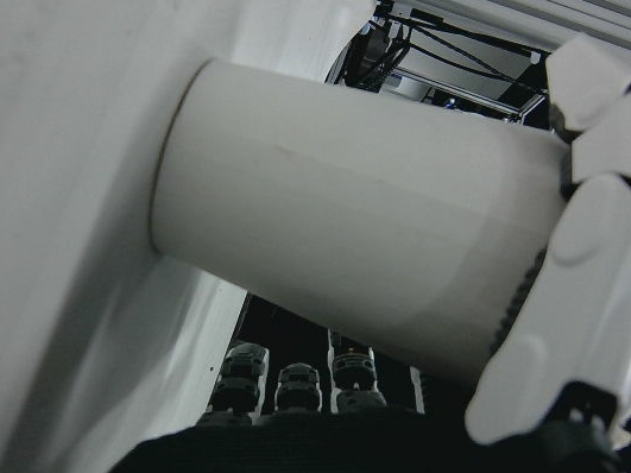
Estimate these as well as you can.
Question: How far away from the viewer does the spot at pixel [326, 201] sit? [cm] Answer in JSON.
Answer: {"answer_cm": 11.4}

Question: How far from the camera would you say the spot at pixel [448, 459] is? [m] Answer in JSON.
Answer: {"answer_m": 0.090}

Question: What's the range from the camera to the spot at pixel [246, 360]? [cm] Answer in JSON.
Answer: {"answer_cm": 17.9}

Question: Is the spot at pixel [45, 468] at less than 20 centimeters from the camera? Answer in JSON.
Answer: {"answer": true}

